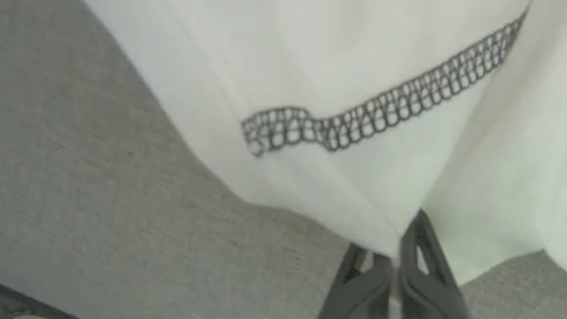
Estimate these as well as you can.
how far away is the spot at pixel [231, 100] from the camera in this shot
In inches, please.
About 4.7 inches.
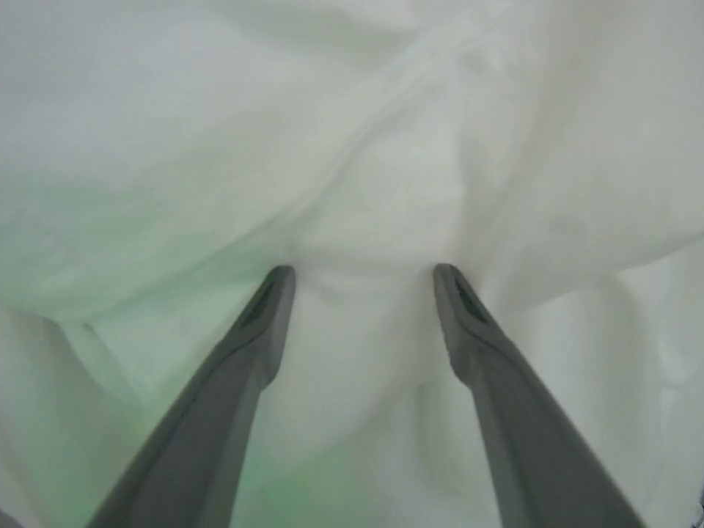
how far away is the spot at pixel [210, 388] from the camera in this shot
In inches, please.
About 2.6 inches.
